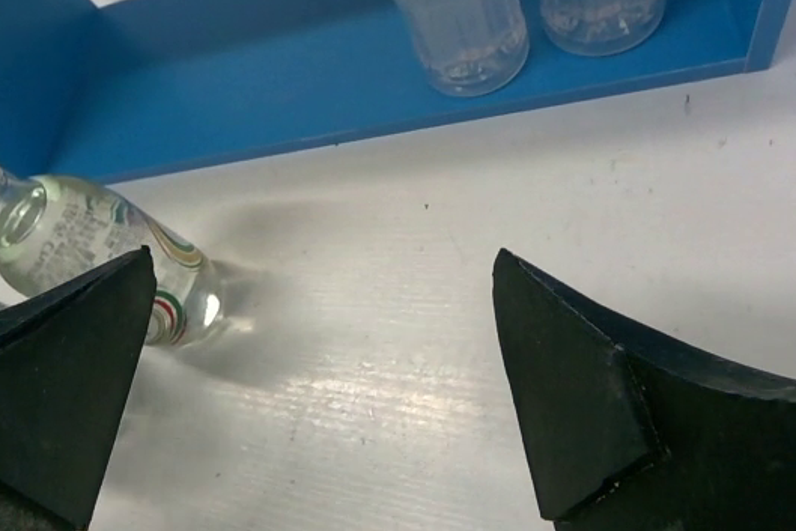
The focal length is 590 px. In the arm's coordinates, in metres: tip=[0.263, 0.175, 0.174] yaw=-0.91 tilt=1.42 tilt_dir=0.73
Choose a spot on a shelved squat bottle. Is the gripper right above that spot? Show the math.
Shelved squat bottle: at (53, 227)
Spot straight below the gripper: (475, 395)
Gap right in the image ~ -0.150 m
Gap up in the image ~ 0.058 m
Image right, in the arm's axes = (cos(yaw), sin(yaw)) = (cos(-0.91), sin(-0.91)) = (0.614, -0.790)
Image up, in the arm's axes = (-sin(yaw), cos(yaw)) = (0.790, 0.614)
Move = gap right * image right + gap up * image up = -0.150 * (0.614, -0.790) + 0.058 * (0.790, 0.614) = (-0.046, 0.154) m
New position = tip + move = (0.263, 0.175) + (-0.046, 0.154) = (0.217, 0.329) m
Length of the move = sqrt((-0.046)**2 + 0.154**2) = 0.161 m
Lined up (within 0.02 m)? 0.161 >= 0.02, so no
